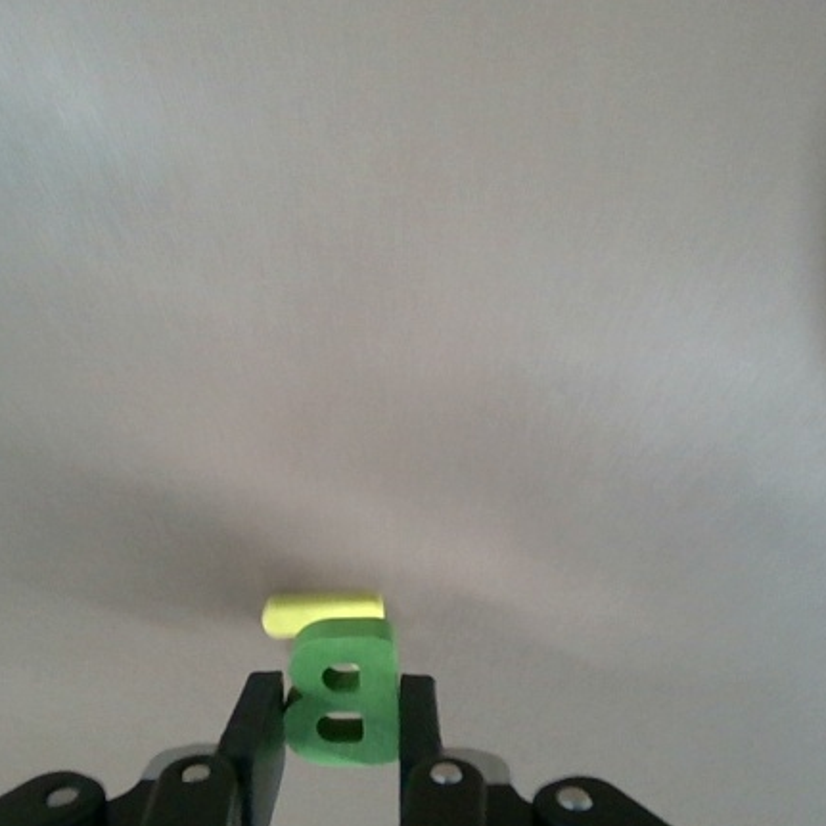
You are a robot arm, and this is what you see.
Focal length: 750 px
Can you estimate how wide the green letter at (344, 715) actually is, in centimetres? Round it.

2 cm

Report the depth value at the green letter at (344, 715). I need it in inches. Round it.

6 in

